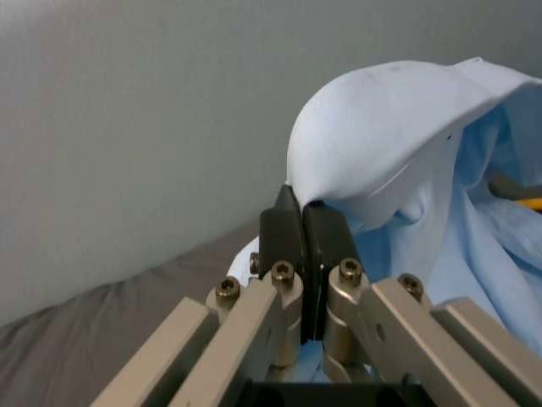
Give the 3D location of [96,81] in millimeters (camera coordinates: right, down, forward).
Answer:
(-248, -134, 393)

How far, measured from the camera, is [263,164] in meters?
0.49

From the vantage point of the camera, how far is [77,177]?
0.45 m

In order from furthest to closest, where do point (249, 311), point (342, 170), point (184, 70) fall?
point (184, 70) > point (342, 170) > point (249, 311)

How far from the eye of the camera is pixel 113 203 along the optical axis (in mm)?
476

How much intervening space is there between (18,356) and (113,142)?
13.06 inches

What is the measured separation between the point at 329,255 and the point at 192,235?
0.46 meters

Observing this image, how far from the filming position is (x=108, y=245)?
0.51m

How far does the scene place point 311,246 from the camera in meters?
0.11

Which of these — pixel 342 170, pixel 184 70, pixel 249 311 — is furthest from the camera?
pixel 184 70

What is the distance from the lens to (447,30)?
1.475 feet

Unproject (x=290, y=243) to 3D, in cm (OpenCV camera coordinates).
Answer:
(0.9, 1.2, 11.3)

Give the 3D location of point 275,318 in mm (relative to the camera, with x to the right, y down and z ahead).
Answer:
(2, 26, 85)

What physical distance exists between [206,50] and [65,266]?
402 millimetres

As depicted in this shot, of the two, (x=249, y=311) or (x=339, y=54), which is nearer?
(x=249, y=311)

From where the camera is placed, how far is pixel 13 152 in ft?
1.35

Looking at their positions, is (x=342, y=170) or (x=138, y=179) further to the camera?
(x=138, y=179)

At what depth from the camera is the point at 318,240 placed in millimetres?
112

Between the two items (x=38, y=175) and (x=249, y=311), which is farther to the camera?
(x=38, y=175)

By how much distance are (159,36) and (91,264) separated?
0.35 meters

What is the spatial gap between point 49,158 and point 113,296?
0.20 metres

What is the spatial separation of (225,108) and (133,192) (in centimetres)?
19.7

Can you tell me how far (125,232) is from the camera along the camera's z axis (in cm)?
50.5
